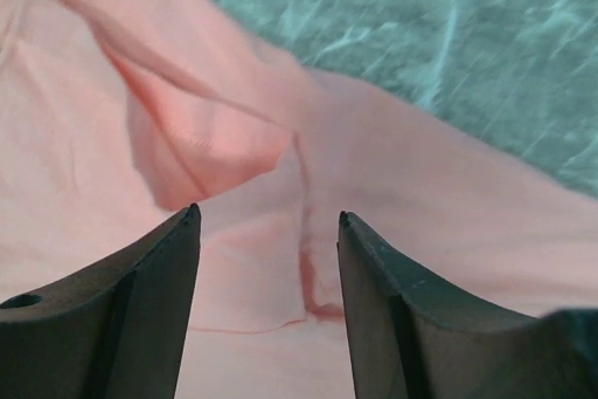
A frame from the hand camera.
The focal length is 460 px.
### Can you tell me the distance from the gripper's fingers to the shirt near (x=148, y=116) (centimeters)? Number only.
11.6

